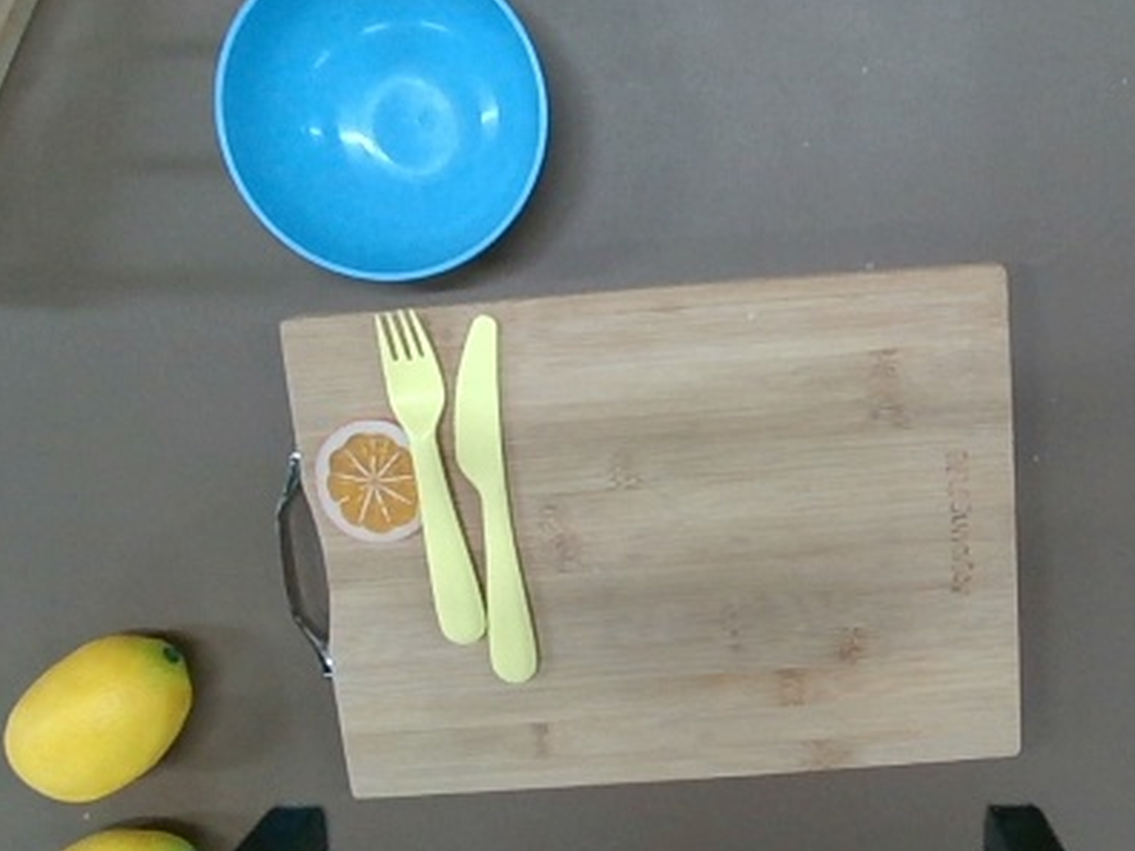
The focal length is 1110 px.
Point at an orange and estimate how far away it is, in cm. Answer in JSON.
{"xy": [365, 485], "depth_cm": 51.2}
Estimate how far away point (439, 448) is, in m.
0.507
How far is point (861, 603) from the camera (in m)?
0.522
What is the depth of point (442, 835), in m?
0.559
